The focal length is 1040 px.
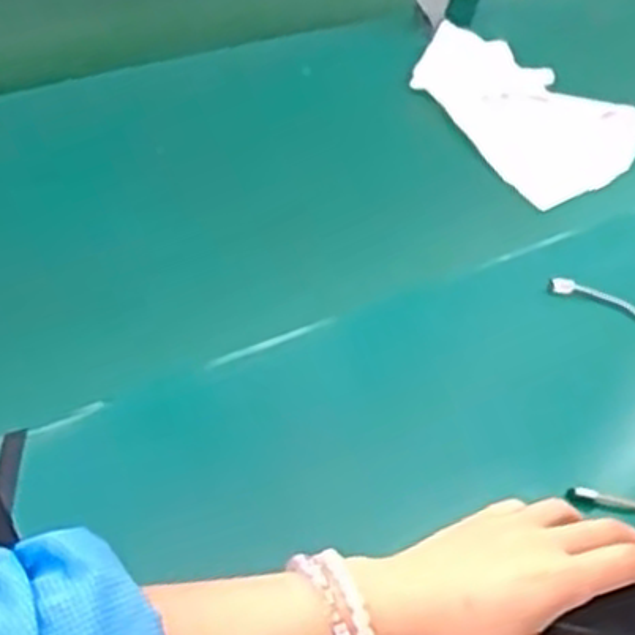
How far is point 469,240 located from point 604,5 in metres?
0.43

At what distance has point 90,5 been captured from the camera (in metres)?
0.97

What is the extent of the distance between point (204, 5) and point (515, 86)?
1.061 ft

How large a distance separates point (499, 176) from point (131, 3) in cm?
39.1

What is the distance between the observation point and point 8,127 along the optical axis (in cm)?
79.2

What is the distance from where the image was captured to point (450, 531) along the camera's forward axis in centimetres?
53.2

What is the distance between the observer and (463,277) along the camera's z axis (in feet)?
2.40

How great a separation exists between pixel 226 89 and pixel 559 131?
28.1 centimetres

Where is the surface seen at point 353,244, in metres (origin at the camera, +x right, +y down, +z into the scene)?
(0.025, -0.054, 0.770)

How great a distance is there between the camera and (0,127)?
0.79 metres

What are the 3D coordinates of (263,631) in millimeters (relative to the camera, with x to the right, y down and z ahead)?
(-24, 137, 456)

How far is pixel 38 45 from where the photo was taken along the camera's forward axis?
0.86 metres

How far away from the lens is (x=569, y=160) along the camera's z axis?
87.0 centimetres

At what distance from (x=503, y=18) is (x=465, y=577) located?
661 millimetres

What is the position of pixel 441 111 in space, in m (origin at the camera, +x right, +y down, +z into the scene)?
(0.103, -0.174, 0.890)

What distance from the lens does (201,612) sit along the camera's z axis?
0.46 m

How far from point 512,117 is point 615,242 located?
169mm

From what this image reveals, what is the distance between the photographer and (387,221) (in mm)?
789
